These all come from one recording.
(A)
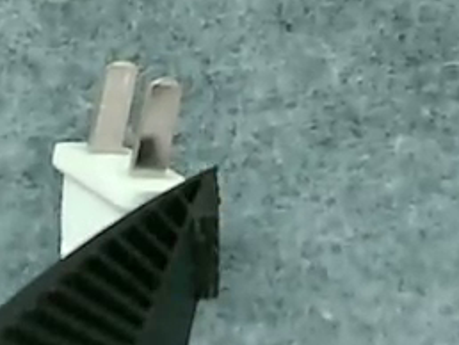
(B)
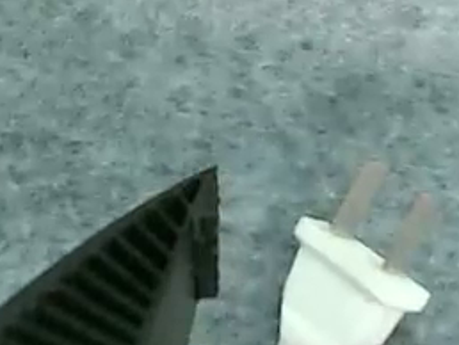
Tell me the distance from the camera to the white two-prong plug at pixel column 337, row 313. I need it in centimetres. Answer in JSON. {"value_cm": 13.8}
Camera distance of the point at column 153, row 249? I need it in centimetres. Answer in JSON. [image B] {"value_cm": 11.3}
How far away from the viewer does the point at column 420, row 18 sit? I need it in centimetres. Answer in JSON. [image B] {"value_cm": 15.0}
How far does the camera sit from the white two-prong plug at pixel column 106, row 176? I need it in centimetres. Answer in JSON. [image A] {"value_cm": 12.4}
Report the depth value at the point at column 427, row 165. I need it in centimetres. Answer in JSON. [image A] {"value_cm": 13.1}
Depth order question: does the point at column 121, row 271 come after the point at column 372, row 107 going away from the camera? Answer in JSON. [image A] {"value": false}
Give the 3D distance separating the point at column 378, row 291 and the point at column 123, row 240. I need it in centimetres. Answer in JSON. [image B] {"value_cm": 4.6}
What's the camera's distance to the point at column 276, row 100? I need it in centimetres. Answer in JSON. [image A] {"value_cm": 13.3}
